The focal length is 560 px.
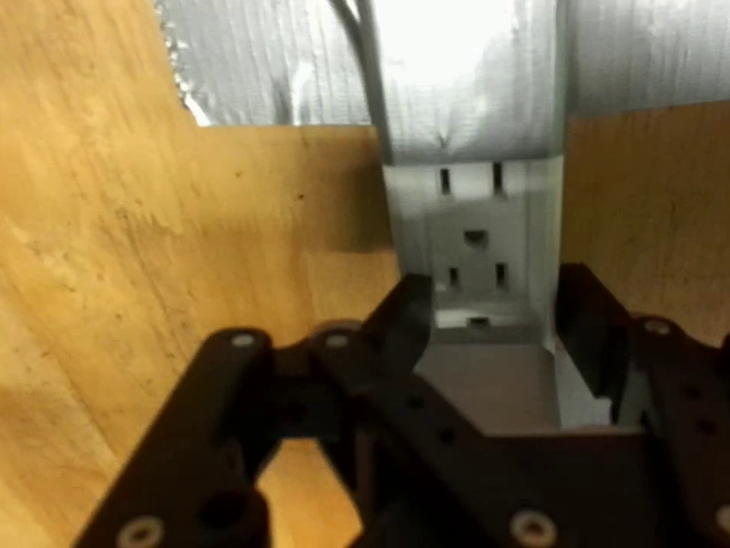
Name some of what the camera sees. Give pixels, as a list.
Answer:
- extension cord (474, 209)

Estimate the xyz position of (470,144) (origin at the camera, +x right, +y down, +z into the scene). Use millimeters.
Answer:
(24, -30, 128)

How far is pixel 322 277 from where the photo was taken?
19.5cm

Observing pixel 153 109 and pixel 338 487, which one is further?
pixel 338 487

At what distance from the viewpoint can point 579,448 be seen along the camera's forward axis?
3.48 inches

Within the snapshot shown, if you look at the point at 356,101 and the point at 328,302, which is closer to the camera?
the point at 356,101

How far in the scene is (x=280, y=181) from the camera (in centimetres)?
17.6

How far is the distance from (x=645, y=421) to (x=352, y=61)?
112mm

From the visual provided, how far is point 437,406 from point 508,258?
0.065 meters

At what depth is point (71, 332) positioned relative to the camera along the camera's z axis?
0.763 ft

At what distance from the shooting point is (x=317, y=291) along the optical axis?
0.199 meters

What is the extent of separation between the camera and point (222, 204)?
0.185 meters

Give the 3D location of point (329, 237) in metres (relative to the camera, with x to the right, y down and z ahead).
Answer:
(-0.011, -0.012, 0.185)

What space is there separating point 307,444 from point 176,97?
109mm

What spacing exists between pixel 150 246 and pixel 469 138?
0.125 metres

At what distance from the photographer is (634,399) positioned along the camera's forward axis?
0.336ft

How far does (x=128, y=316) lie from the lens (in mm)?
222

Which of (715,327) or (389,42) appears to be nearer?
(389,42)
